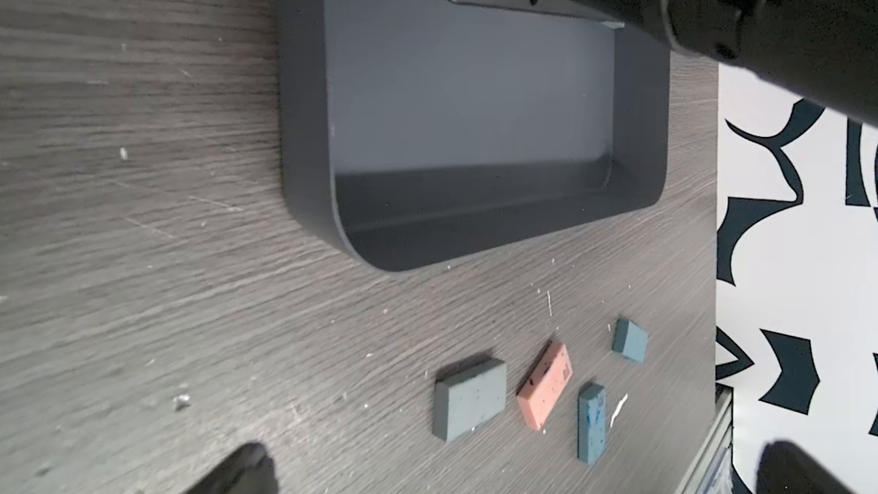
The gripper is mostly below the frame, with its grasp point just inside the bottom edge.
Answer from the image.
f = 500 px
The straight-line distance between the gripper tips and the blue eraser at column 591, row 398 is 286 mm.
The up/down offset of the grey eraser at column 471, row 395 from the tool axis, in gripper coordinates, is 110 mm down.
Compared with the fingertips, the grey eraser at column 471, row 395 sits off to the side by 17 mm left.
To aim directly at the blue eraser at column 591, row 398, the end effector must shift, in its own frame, down.
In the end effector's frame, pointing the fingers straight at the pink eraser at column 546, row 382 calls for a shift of 25 mm right and 149 mm down.
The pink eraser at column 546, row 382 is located 222 mm from the end effector's fingertips.
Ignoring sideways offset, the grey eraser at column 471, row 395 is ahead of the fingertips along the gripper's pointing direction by 117 mm.
